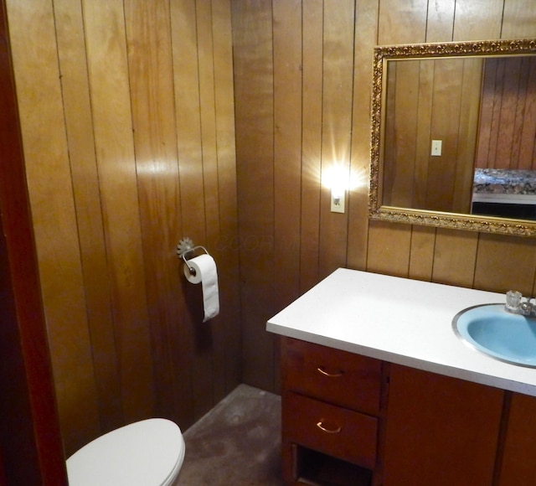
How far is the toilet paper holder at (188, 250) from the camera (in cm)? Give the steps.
Edges: (186, 237), (206, 254)
Real span ≈ 11.2 cm
Apparent span = √((206 - 186)² + (254 - 237)²) = 26 px
Focal length ≈ 480 px
Depth = focal length × real span / apparent span = 480 × 11.2 / 26 = 206.8 cm
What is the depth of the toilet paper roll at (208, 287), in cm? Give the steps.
Edges: (193, 257), (216, 316)
Real span ≈ 26.8 cm
Apparent span = √((216 - 193)² + (316 - 257)²) = 63 px
Depth = focal length × real span / apparent span = 480 × 26.8 / 63 = 204.2 cm
